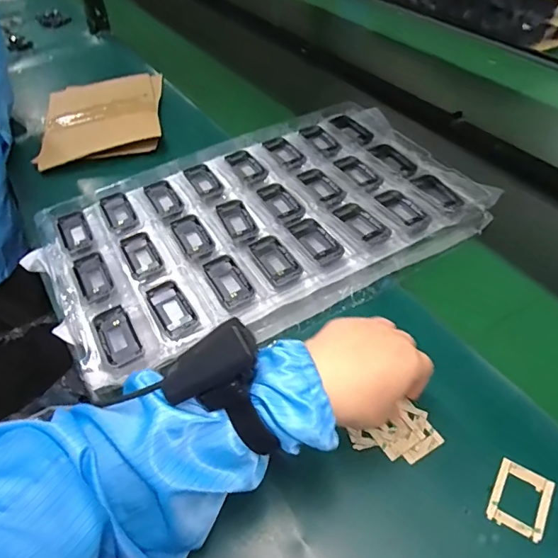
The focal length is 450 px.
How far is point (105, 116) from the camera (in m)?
0.806
